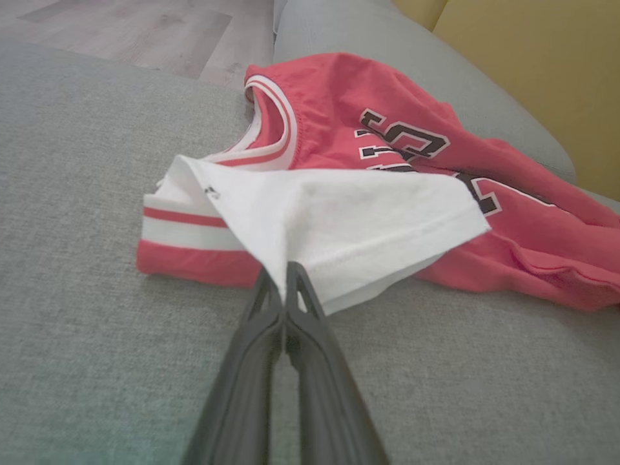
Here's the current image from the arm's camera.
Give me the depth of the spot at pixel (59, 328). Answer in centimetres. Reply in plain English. The distance between the lens and the spot at pixel (59, 328) is 9.9 cm.
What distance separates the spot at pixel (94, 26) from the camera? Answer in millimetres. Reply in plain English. Relative to the camera, the spot at pixel (94, 26) sits at a depth of 1204 mm.
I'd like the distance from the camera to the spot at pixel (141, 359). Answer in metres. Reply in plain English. From the lens, the spot at pixel (141, 359) is about 0.102 m away.
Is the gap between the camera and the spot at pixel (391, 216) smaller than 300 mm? Yes
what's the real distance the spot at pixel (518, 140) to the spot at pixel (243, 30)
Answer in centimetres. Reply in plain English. The distance from the spot at pixel (518, 140) to the spot at pixel (243, 30) is 170.1 cm.
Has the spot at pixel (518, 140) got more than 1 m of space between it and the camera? No
